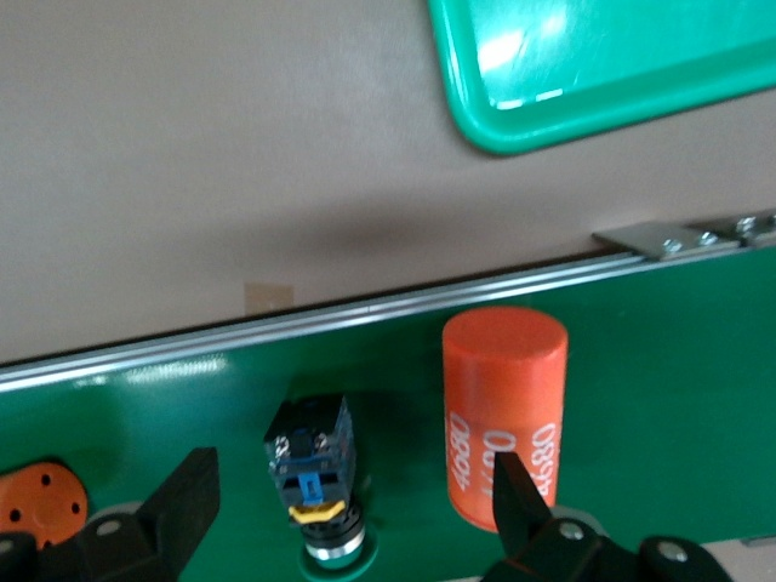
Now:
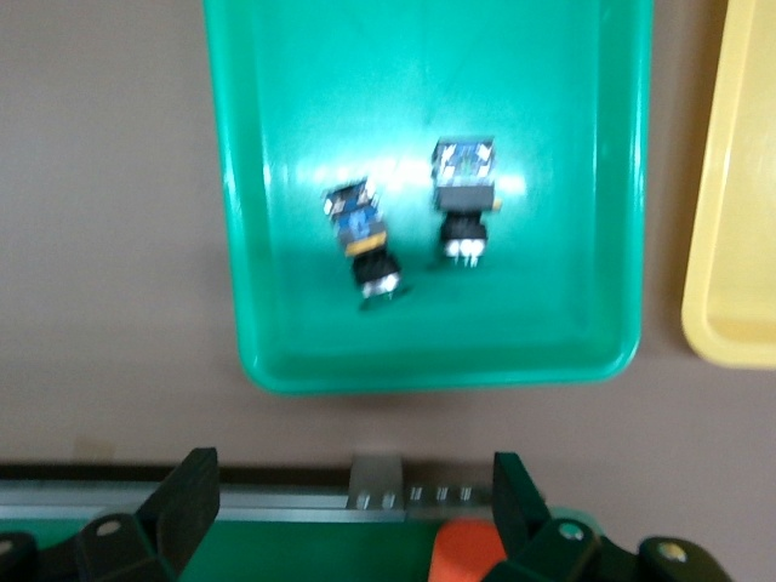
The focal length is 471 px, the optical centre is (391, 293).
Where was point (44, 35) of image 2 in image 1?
out of view
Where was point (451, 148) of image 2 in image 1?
out of view
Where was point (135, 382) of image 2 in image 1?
[304, 196]
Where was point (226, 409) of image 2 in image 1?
[425, 207]
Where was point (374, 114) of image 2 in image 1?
out of view
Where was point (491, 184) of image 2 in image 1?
out of view
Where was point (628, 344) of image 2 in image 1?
out of view
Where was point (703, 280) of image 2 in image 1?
out of view
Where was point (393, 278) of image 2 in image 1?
out of view
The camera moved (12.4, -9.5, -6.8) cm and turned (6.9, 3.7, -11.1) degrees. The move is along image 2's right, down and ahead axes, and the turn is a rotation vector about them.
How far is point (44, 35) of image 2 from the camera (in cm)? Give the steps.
Same point in image 1: out of view, so can't triangulate
Estimated depth ≈ 29.1 cm
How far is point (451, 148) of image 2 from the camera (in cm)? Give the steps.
Same point in image 1: out of view, so can't triangulate
Estimated depth ≈ 27.1 cm
